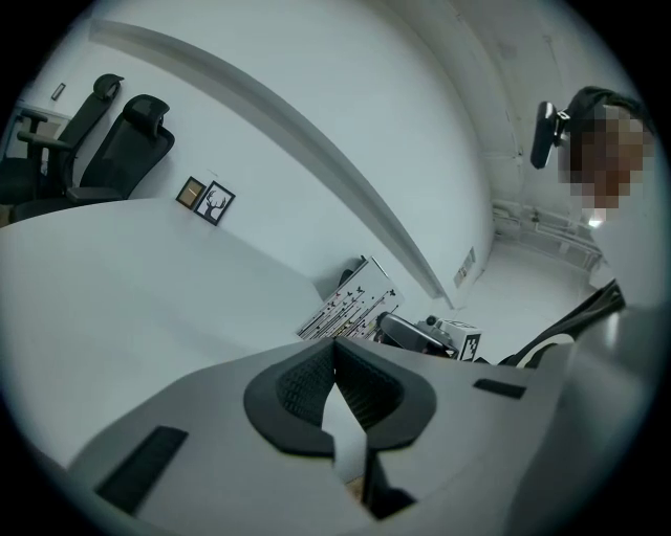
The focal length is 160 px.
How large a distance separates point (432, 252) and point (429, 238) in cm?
17.1

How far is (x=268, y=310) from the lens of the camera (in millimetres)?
480

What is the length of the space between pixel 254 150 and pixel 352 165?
0.542 metres

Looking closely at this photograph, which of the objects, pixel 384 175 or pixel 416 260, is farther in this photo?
pixel 416 260

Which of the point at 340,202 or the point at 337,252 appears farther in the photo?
the point at 337,252

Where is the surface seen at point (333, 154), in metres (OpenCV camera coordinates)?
(-0.003, -0.626, 0.779)

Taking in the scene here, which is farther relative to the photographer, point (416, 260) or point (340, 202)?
point (416, 260)

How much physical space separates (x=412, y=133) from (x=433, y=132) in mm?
278

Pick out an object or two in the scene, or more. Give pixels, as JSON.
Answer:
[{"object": "card", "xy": [352, 302]}]

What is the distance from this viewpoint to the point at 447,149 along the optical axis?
3.304 feet

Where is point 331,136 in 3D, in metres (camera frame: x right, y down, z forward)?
(-0.013, -0.656, 0.669)

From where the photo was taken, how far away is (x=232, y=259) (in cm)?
59.0

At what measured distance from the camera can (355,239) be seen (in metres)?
1.122

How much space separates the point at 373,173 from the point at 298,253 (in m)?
0.675

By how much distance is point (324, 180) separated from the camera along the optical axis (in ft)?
2.925

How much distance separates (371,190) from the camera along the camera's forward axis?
0.898 meters

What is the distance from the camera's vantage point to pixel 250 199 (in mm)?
773

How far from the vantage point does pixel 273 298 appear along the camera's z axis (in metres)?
0.558
